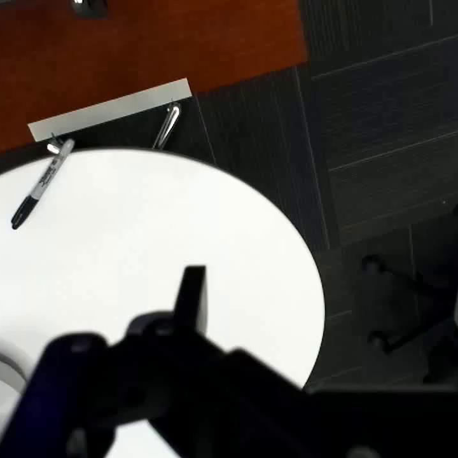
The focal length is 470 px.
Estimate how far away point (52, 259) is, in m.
0.614
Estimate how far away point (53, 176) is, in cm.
55.7
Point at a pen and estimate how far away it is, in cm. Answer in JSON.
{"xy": [26, 207], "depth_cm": 56.2}
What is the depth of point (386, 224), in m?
1.598
